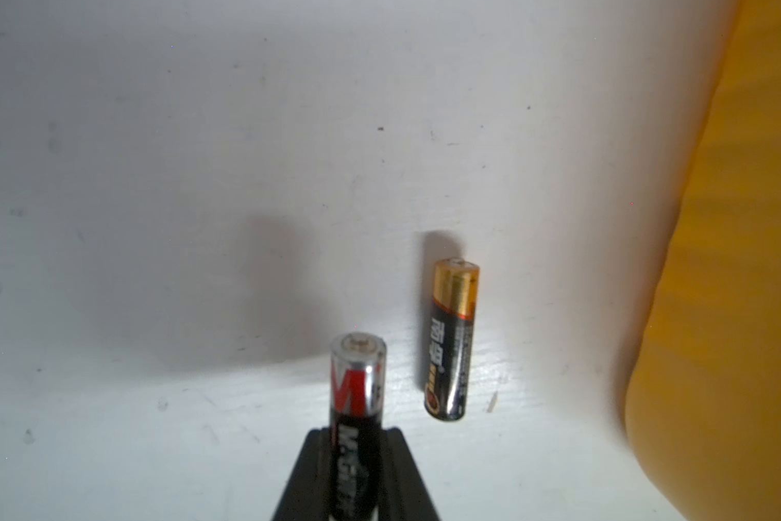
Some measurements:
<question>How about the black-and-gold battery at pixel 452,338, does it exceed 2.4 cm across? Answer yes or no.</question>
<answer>no</answer>
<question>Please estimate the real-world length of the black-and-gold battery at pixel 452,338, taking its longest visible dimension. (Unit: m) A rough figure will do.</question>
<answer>Roughly 0.05 m.</answer>
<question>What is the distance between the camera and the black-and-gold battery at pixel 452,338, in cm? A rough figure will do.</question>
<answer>Around 11 cm.</answer>
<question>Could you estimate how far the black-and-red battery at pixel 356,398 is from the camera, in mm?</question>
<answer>Roughly 78 mm from the viewpoint.</answer>
